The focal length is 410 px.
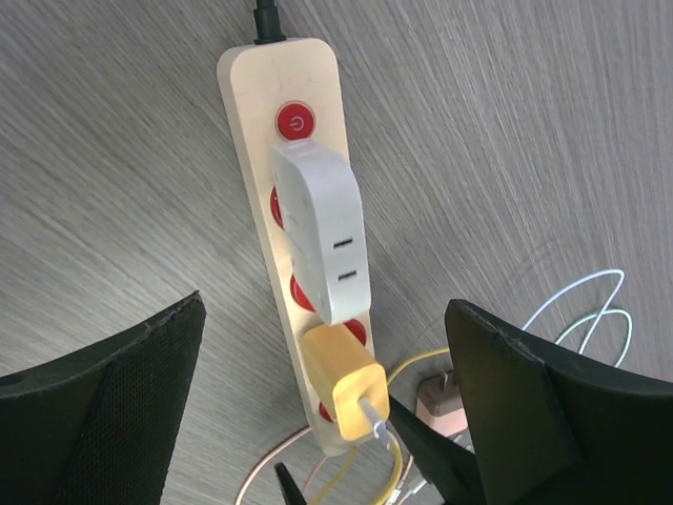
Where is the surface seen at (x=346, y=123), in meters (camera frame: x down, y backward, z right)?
(-0.068, -0.213, 0.005)

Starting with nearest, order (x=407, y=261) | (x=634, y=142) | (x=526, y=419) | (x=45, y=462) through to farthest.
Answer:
(x=45, y=462) → (x=526, y=419) → (x=407, y=261) → (x=634, y=142)

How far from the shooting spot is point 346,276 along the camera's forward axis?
0.153m

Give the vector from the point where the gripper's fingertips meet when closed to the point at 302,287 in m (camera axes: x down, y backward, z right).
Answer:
(-0.003, -0.037, -0.012)

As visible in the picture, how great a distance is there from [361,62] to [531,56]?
11.2 cm

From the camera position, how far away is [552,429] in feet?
0.261

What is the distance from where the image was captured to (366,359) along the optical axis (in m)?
0.190

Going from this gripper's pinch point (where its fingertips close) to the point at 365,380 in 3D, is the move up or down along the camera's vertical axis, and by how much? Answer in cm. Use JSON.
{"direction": "down", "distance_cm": 3.9}

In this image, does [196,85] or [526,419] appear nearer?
[526,419]

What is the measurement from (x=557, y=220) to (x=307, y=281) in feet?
0.758

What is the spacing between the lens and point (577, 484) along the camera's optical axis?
0.074 meters

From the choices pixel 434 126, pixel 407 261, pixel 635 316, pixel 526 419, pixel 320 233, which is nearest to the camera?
pixel 526 419

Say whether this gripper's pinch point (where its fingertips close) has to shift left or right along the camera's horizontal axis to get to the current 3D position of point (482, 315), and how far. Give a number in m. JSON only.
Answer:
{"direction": "right", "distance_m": 0.046}

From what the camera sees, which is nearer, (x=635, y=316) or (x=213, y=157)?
(x=213, y=157)

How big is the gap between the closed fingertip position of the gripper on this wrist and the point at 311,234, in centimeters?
2.6

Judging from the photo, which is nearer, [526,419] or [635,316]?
[526,419]

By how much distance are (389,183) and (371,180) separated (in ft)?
0.039

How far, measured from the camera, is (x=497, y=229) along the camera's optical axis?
291 millimetres

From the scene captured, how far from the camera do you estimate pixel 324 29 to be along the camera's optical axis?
0.190 metres

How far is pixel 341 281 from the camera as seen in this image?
0.503ft

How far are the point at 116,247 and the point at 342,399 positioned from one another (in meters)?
0.126

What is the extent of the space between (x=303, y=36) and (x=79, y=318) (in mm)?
171

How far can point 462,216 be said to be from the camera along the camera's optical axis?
0.272 m

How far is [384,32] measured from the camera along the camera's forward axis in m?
0.201

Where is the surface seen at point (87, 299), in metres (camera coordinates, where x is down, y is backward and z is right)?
(0.021, -0.197, -0.120)

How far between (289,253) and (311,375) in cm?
6.7

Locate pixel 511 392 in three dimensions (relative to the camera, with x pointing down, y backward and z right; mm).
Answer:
(33, -97, 41)
